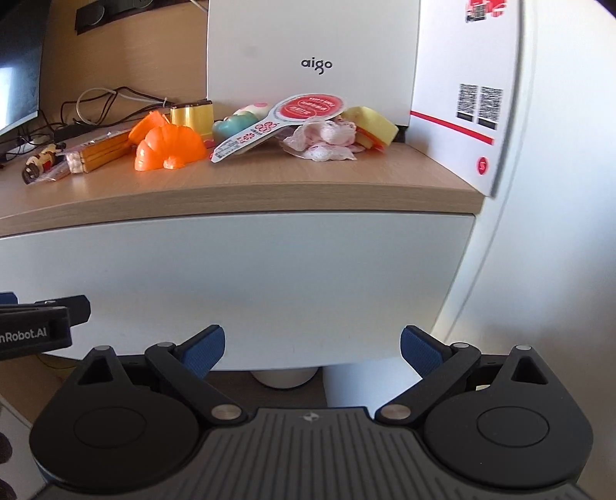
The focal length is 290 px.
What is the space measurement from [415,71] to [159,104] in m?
0.61

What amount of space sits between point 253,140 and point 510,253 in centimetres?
19.0

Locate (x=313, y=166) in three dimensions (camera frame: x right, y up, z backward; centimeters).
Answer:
(0.2, 6.5, -18.3)

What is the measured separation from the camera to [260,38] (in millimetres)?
204

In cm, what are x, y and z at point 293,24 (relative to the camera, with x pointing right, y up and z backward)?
(-1.6, 22.4, -19.9)

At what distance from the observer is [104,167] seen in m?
0.20

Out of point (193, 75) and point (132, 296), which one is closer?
point (132, 296)

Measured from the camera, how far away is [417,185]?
168 mm

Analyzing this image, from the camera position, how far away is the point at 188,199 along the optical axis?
0.15m

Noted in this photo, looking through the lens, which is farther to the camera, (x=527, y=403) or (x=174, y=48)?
(x=174, y=48)

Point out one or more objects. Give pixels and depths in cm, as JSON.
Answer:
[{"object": "orange plastic shell", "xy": [169, 150], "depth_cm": 17.9}, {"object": "white aigo box", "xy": [312, 58], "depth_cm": 22.2}, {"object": "wooden desktop", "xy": [239, 185], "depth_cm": 15.3}, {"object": "yellow tin", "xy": [193, 117], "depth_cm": 20.7}, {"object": "hand fan", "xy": [281, 123], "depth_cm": 18.8}, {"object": "red-striped carton", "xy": [466, 89], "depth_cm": 16.6}]

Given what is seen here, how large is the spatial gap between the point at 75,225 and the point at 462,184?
0.899 feet

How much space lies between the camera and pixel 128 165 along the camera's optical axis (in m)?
0.19

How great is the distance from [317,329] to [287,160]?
0.436ft

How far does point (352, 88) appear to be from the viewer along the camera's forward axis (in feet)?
0.80

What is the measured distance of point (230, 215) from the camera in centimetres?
16.0

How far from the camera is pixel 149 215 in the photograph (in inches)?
5.98

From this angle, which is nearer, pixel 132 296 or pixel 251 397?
pixel 132 296
